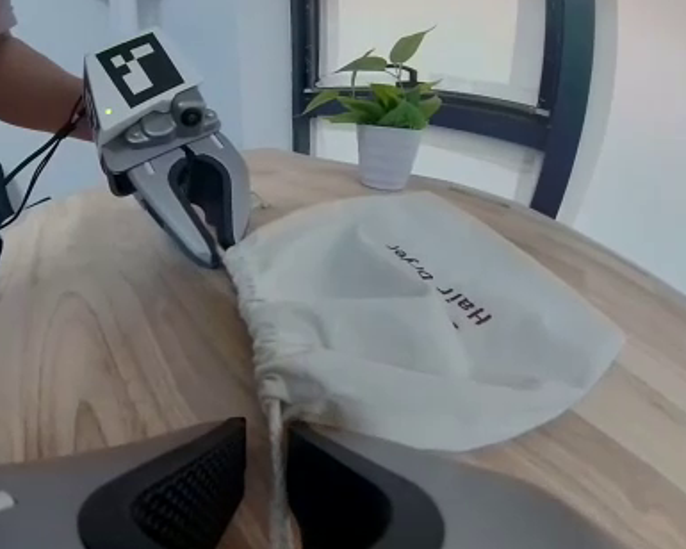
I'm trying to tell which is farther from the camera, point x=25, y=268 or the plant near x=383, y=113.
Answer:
The plant near x=383, y=113 is farther.
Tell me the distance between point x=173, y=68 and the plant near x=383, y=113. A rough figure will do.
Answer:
I'd say 33 centimeters.
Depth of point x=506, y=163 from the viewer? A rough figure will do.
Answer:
Estimated at 70 centimeters.
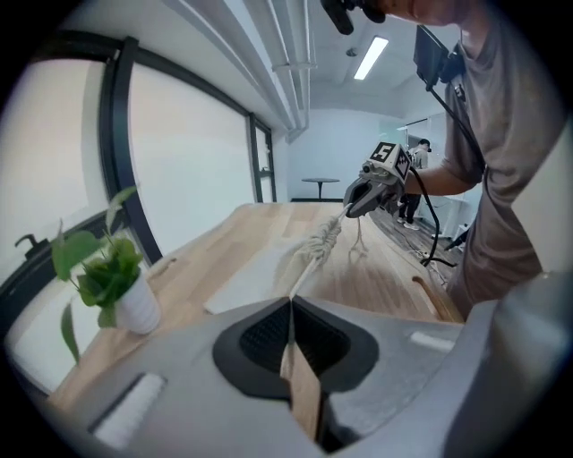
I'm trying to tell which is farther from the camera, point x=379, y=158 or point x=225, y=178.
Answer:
Point x=225, y=178 is farther.
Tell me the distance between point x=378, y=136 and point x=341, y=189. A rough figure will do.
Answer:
I'd say 161 centimeters.
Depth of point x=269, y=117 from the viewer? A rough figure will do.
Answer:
Estimated at 165 centimeters.
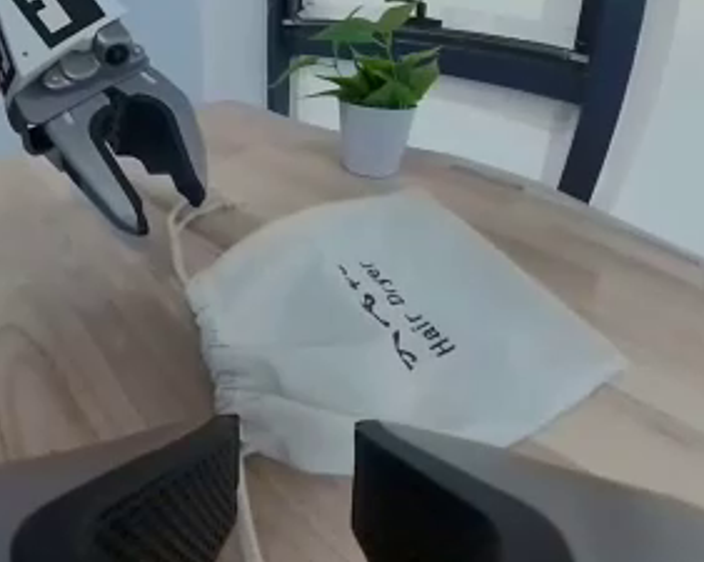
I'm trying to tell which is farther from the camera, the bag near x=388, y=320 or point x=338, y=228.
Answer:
Point x=338, y=228 is farther.
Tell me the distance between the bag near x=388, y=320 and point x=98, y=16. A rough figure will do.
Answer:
I'd say 29 centimeters.
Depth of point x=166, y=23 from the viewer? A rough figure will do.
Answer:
Estimated at 88 centimeters.
